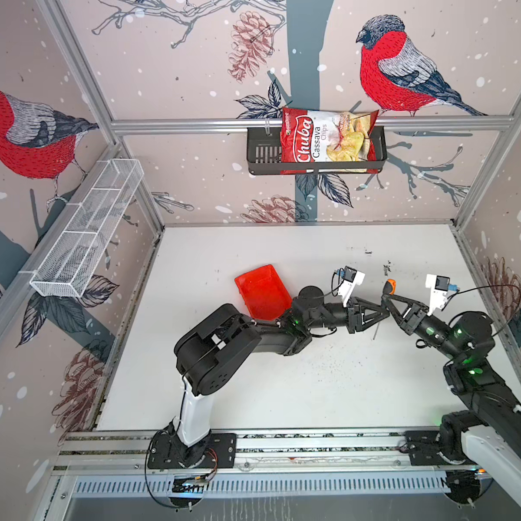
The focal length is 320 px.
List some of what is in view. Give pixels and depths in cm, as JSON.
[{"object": "white wire mesh shelf", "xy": [94, 215], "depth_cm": 82.7}]
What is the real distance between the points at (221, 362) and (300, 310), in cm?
22.4
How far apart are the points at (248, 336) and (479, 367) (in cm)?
46.6
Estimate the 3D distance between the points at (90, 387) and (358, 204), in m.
1.04
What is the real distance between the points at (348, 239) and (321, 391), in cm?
59.4
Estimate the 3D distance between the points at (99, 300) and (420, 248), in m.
1.07
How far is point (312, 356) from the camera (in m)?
0.90
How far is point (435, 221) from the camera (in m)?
1.28
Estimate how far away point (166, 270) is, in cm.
110.3
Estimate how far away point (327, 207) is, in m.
1.23
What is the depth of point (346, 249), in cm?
115.3
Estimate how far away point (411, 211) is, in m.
1.24
